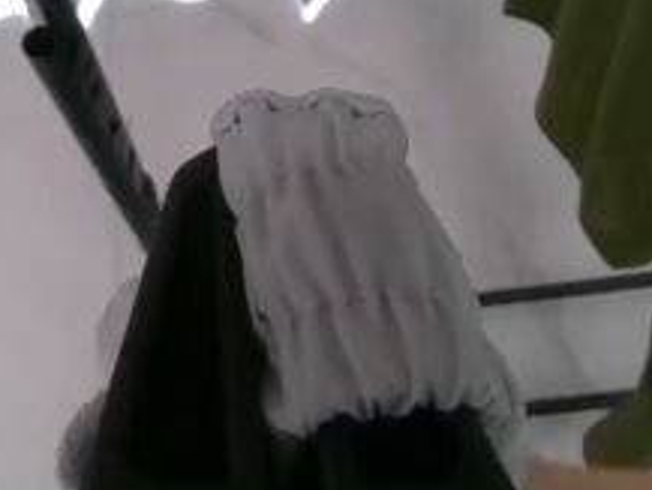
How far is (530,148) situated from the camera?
1358 millimetres

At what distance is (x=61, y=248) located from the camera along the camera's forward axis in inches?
52.96

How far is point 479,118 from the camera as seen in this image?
1.39 meters

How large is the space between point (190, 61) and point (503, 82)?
17.96 inches

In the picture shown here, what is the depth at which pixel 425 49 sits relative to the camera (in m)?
1.44

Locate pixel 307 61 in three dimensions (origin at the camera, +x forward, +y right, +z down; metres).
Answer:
(1.447, -0.029, -0.274)

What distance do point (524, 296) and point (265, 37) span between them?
0.54 meters

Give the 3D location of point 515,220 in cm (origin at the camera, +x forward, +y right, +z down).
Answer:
(132.2, 24.1, -3.3)

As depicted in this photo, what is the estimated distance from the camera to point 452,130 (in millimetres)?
1382

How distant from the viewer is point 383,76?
1.42 meters

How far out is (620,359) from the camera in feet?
4.07

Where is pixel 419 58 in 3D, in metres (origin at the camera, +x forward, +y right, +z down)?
(1.435, 0.131, -0.272)

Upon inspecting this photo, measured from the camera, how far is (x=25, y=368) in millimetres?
1278

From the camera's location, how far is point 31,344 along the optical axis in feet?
4.24
